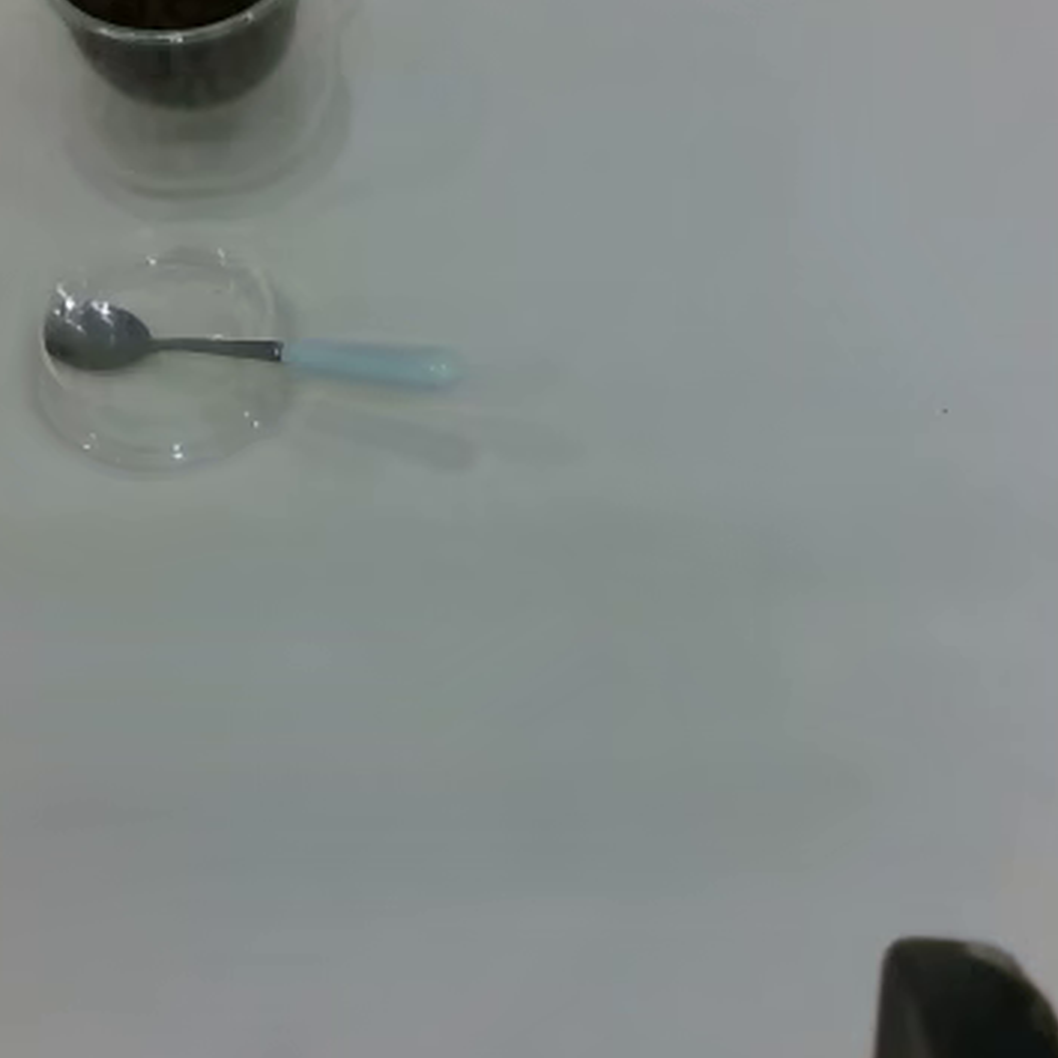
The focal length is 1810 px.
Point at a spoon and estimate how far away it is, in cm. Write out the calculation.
Pixel: (94, 336)
Edge pixels: (47, 331), (458, 372)
Apparent span = √((458 − 47)² + (372 − 331)²) = 413 px
Actual span ≈ 13.1 cm
Depth = focal length × actual span / apparent span = 1810 × 13.1 / 413 = 57.4 cm
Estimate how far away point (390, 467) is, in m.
0.560
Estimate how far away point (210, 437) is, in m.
0.568
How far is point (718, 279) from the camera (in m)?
0.594
